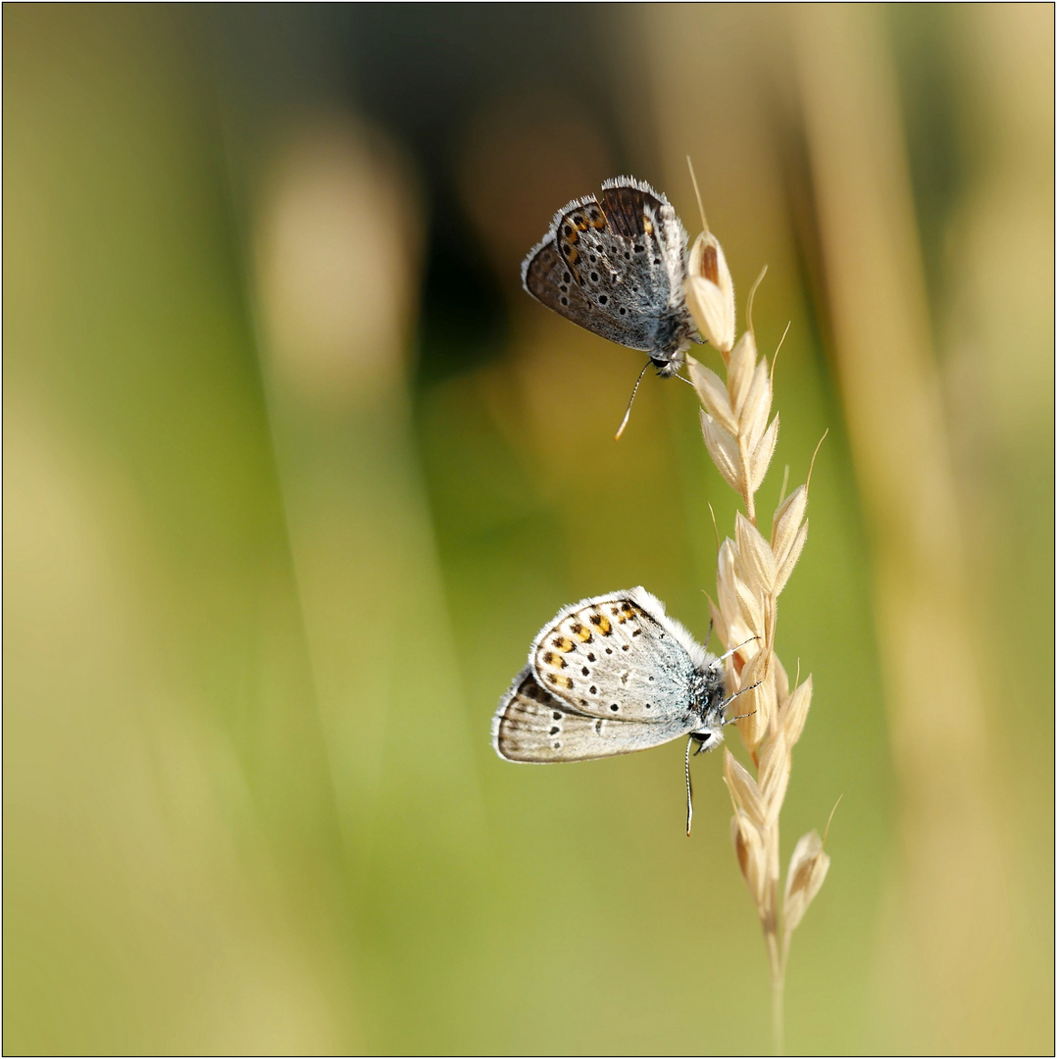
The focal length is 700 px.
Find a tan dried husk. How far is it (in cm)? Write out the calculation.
Pixel: (755, 604)
Endpoints: (708, 233), (781, 969)
Size in the image = √((781 − 708)² + (969 − 233)²) = 740 px
Real size ≈ 5.2 cm
Depth = focal length × real size / size in the image = 700 × 5.2 / 740 = 4.9 cm
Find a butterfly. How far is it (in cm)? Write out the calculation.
Pixel: (612, 685)
Endpoints: (496, 711), (723, 666)
Size in the image = √((723 − 496)² + (711 − 666)²) = 231 px
Real size ≈ 1.7 cm
Depth = focal length × real size / size in the image = 700 × 1.7 / 231 = 5.2 cm
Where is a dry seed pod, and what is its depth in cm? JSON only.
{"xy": [711, 292], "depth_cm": 4.3}
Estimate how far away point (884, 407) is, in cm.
7.5
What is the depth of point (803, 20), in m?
0.07
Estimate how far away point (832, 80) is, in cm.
7.2
